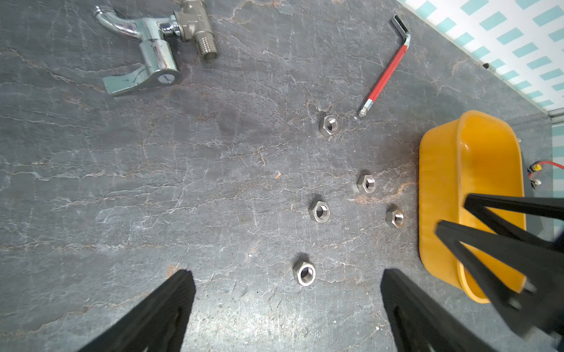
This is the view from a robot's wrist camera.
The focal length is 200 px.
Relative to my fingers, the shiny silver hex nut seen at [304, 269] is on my right.
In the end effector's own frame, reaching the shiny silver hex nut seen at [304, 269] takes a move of 1.0 inches to the right, 4.7 inches down and 3.9 inches forward.
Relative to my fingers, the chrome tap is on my left.
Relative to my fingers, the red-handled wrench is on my right.
